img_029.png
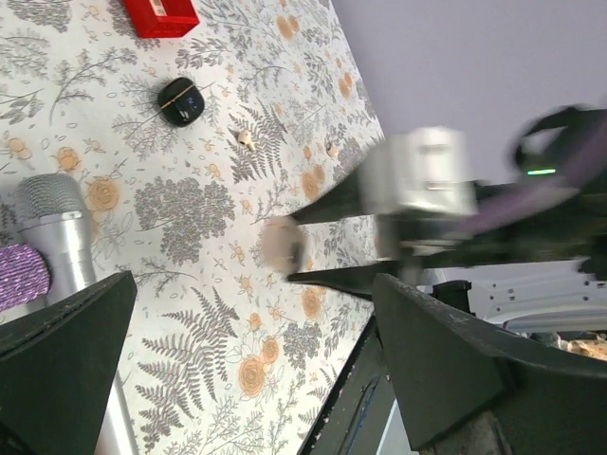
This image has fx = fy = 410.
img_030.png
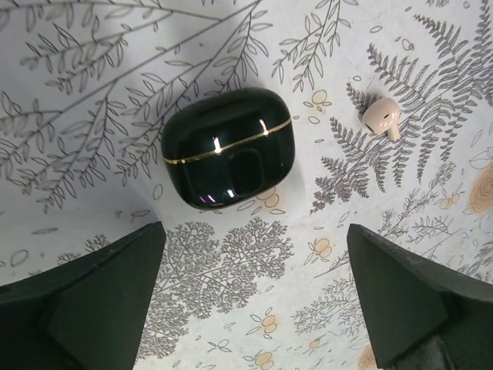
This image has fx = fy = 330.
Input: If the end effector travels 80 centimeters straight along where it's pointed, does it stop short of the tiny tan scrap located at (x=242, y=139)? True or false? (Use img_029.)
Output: False.
